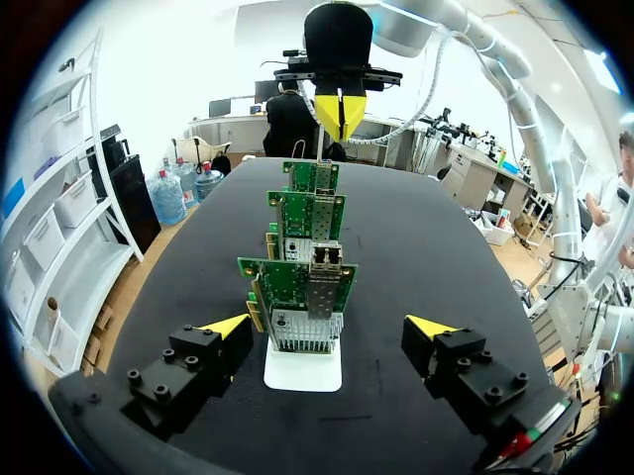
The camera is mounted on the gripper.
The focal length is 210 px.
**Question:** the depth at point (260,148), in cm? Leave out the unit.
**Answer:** 284.3

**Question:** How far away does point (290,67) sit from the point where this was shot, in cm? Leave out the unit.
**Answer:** 16.3

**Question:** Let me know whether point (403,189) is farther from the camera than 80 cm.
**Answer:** No

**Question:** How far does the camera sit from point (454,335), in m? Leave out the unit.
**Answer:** 0.070

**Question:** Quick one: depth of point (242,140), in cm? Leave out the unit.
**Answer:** 274.0

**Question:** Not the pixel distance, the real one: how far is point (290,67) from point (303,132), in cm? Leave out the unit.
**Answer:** 162.2

